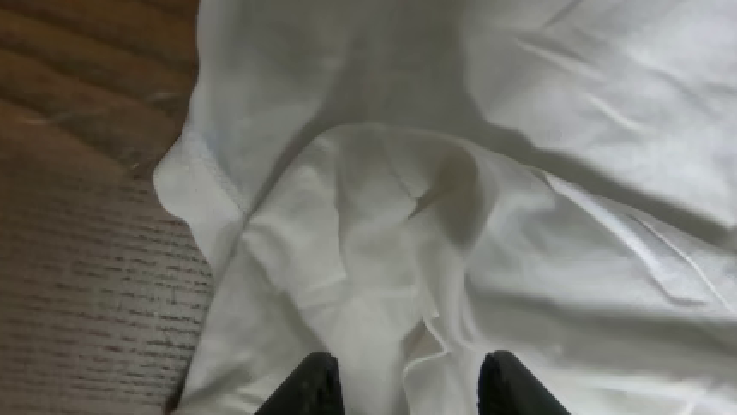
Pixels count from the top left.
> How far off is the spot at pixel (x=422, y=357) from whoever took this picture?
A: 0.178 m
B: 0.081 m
A: 0.178 m
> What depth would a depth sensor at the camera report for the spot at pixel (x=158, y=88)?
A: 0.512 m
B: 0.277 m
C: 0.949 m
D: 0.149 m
D: 0.149 m
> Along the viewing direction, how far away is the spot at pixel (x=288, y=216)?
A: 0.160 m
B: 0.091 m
A: 0.160 m
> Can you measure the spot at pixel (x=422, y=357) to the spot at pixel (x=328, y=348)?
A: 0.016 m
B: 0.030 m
B: 0.030 m
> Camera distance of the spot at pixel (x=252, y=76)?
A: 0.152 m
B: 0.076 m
A: 0.152 m
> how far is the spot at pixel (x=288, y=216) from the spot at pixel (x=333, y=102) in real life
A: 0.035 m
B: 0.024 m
A: 0.035 m
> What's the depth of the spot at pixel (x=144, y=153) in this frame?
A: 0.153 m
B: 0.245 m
A: 0.153 m
